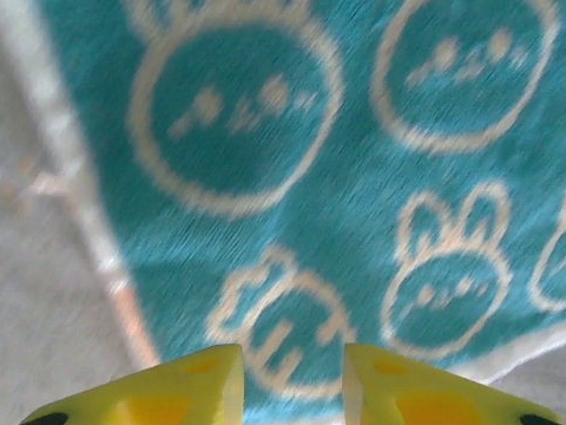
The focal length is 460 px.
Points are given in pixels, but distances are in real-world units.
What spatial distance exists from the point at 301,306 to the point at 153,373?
0.075 meters

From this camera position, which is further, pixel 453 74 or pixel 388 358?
pixel 453 74

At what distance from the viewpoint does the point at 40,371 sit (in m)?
0.139

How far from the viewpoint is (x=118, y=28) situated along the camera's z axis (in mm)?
98

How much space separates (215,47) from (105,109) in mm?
29

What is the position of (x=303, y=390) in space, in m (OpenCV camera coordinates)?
(0.008, 0.065, 0.171)

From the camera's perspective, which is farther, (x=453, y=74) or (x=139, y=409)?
(x=453, y=74)

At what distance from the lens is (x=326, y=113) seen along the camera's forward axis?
0.382 feet

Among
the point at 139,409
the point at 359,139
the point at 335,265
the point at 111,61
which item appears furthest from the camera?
the point at 335,265

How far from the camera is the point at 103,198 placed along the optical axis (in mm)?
116

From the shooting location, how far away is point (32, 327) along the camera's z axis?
0.131 m

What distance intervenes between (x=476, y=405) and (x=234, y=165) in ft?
0.254

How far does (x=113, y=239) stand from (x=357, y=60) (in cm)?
7.8

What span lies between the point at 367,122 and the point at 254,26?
0.123 feet

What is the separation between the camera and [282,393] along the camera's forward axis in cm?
16.8

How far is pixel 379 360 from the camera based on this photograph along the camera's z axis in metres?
0.082

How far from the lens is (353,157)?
0.123 m

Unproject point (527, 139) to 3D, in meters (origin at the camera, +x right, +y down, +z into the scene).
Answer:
(0.072, -0.021, 0.134)

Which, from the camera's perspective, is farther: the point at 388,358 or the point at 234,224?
the point at 234,224

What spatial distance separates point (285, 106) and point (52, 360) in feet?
0.333

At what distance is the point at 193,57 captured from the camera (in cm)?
10.4

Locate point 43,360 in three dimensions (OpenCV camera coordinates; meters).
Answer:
(-0.071, 0.044, 0.138)

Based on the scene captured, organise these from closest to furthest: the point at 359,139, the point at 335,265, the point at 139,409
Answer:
the point at 139,409
the point at 359,139
the point at 335,265
